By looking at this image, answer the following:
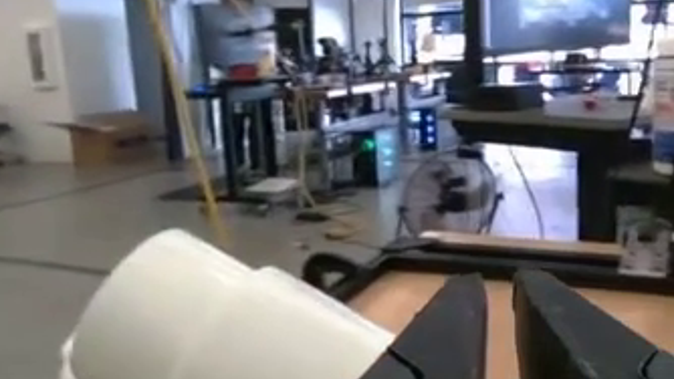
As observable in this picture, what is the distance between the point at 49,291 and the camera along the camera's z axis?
3.567 metres

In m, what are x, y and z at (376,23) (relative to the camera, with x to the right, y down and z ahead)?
(0.340, -1.379, 5.401)

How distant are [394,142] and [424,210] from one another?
1513 millimetres

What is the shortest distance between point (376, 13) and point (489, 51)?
427.2cm

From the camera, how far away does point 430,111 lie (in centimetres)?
507.9

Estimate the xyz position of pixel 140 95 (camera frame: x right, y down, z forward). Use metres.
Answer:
(-1.842, -0.901, 6.558)

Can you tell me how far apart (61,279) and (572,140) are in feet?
10.761

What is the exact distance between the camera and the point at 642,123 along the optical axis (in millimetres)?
1058

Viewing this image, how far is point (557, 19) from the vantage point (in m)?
1.467

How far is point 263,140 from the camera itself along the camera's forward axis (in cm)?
504.5

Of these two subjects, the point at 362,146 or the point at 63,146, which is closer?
the point at 362,146

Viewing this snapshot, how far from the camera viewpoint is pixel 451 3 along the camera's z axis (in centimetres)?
522.6

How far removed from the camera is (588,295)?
2.291 feet

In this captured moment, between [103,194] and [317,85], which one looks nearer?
[317,85]

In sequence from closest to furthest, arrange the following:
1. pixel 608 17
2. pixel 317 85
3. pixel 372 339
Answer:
pixel 372 339 < pixel 608 17 < pixel 317 85

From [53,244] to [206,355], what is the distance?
4441 millimetres

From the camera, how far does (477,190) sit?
138.89 inches

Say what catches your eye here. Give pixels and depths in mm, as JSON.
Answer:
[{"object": "white cylinder", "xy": [216, 337], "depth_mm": 314}]
